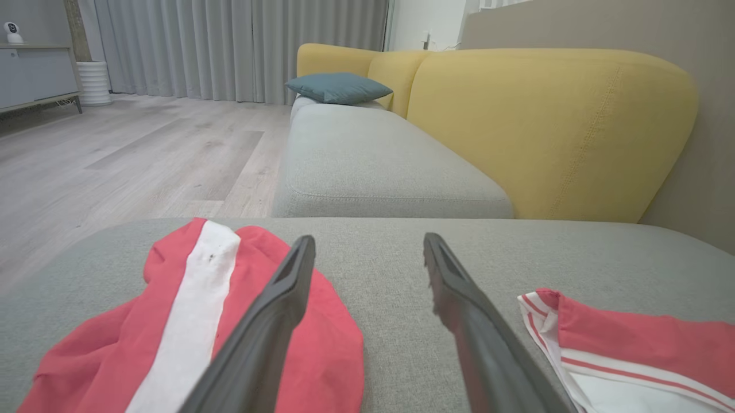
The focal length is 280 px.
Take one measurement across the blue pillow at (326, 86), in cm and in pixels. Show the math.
Real size ~ 64.7 cm
Endpoints: (286, 83), (391, 92)
Size in the image = sqrt((391 - 286)**2 + (92 - 83)**2) = 105 px
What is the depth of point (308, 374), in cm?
16.4
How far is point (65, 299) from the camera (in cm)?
24.0
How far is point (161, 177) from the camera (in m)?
1.297
